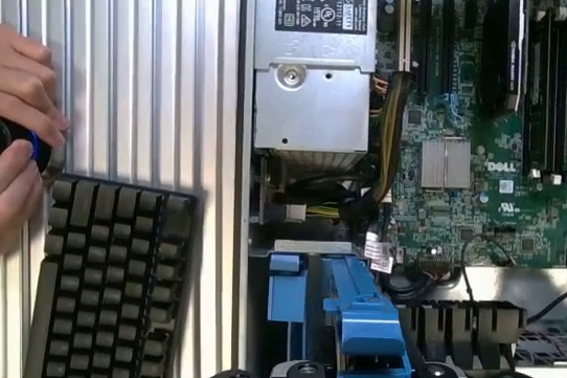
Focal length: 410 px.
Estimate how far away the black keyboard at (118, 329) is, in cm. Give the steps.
True size: about 12.0 cm
Opposite edges: (33, 316), (172, 338)
Apparent size = sqrt((172 - 33)^2 + (338 - 316)^2) = 141 px
Depth = focal length * true size / apparent size = 410 * 12.0 / 141 = 34.9 cm
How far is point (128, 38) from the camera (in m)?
0.389
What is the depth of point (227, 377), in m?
0.102
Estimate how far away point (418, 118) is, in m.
0.375
